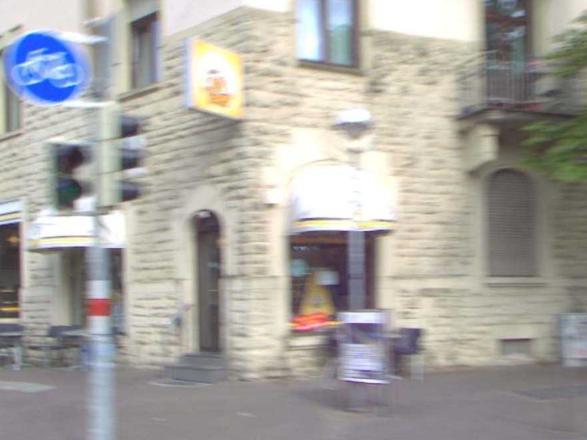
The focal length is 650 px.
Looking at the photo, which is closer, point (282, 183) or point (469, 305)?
point (282, 183)

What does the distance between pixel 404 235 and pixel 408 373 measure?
7.80ft

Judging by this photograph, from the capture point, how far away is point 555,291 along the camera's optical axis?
12.3 metres

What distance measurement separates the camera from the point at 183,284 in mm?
11728

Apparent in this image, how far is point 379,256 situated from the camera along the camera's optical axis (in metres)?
11.5

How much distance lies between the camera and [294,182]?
11244 mm

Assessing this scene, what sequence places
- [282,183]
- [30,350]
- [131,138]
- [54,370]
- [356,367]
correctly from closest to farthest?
[131,138] < [356,367] < [282,183] < [54,370] < [30,350]

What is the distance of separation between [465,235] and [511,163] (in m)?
1.68

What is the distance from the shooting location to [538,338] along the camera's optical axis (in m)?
12.0

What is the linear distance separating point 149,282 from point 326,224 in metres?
4.01

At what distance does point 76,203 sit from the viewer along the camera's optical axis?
19.0 ft

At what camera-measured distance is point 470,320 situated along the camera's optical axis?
1175cm

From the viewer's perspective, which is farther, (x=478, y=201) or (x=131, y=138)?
(x=478, y=201)

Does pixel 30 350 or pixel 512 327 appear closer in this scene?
pixel 512 327

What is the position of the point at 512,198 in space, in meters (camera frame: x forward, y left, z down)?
(12.53, -4.27, -0.41)

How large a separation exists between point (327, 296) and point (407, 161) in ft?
8.99

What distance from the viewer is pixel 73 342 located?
519 inches

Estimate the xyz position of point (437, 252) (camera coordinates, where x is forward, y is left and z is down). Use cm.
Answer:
(1181, -264, 56)

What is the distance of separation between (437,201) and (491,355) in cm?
294

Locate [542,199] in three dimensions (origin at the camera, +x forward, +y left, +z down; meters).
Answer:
(12.49, -4.87, -0.39)

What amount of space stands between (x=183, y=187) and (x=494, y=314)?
20.1ft

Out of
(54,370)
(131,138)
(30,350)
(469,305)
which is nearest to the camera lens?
(131,138)

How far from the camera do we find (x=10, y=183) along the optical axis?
636 inches
